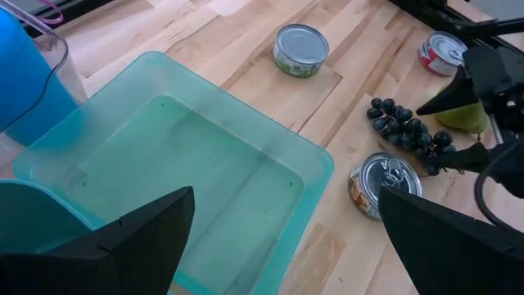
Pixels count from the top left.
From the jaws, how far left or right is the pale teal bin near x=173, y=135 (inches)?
5.0 in to the left.

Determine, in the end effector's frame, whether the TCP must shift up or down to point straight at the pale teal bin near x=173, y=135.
The gripper should go down.

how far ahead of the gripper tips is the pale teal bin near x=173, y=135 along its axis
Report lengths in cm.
Around 22.8 cm forward.

